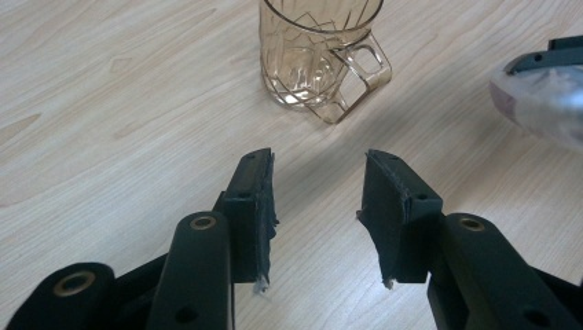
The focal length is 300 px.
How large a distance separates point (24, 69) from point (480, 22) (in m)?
0.440

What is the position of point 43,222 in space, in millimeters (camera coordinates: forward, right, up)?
(215, -181, -41)

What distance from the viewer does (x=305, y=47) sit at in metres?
0.182

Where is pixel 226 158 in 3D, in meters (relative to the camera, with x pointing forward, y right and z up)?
(0.244, -0.053, 0.005)

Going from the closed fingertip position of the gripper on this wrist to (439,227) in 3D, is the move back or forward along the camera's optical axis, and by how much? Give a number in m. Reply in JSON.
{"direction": "back", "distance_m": 0.038}

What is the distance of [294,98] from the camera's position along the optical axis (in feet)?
0.798

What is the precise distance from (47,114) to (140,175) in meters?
0.094

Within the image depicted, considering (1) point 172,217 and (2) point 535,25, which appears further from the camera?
(2) point 535,25

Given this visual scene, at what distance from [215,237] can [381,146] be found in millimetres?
218

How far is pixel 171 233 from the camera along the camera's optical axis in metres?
0.222

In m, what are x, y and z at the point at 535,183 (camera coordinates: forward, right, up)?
(0.266, 0.219, -0.016)

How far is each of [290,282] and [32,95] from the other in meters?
0.257

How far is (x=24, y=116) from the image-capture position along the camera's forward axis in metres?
0.237

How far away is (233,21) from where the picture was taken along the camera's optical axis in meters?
0.286

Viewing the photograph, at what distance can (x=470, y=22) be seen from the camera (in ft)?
1.039

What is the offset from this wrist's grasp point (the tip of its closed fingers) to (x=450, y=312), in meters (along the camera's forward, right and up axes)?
(-0.047, 0.026, -0.025)

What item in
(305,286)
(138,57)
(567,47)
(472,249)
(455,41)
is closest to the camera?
(472,249)

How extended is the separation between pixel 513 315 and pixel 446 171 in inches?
9.26

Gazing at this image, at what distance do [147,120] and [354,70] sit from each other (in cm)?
17.2

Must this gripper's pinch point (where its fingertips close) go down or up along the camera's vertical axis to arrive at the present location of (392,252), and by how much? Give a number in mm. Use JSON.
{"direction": "down", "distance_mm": 17}

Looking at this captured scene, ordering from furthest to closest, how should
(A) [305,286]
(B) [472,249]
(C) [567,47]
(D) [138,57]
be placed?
(D) [138,57], (A) [305,286], (C) [567,47], (B) [472,249]

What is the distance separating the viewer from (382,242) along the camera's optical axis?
0.092 meters

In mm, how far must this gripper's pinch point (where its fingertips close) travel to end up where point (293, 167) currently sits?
134

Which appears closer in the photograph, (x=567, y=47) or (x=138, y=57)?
(x=567, y=47)

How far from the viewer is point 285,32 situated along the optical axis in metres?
0.177

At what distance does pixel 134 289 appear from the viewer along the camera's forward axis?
0.065 meters

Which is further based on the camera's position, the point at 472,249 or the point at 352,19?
the point at 352,19
